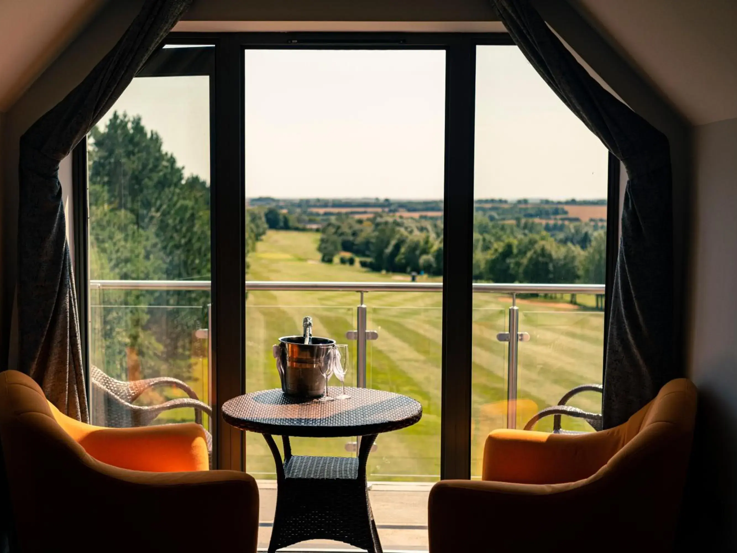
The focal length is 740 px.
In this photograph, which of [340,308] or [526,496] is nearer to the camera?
[526,496]

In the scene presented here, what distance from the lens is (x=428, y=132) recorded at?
12.3 feet

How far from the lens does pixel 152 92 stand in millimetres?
3391

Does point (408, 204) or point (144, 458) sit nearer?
point (144, 458)

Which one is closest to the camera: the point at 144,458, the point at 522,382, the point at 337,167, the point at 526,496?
the point at 526,496

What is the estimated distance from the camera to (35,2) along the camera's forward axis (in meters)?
2.73

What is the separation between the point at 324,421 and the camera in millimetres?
2639

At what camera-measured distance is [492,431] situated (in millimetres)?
3247

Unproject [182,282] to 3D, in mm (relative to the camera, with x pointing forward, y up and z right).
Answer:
(3449, -29, -865)

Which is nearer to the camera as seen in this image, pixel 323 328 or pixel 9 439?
pixel 9 439

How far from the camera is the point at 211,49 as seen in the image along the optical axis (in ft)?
11.1

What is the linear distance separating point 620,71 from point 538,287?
3.33 ft

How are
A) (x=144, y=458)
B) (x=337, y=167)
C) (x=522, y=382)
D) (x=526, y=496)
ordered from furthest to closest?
(x=337, y=167)
(x=522, y=382)
(x=144, y=458)
(x=526, y=496)

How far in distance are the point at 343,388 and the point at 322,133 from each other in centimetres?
182

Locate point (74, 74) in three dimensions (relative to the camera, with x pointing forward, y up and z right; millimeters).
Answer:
(3216, 874, -1276)

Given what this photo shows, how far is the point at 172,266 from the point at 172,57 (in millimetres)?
955

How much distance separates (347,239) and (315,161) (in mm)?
774

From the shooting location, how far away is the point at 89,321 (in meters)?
3.49

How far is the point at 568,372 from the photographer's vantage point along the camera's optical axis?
3.47 metres

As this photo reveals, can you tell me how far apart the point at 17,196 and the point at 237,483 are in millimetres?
1661

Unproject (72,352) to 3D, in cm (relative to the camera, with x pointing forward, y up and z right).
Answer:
(310, -32, -124)

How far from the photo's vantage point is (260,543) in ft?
11.1

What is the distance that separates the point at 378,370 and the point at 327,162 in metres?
1.33
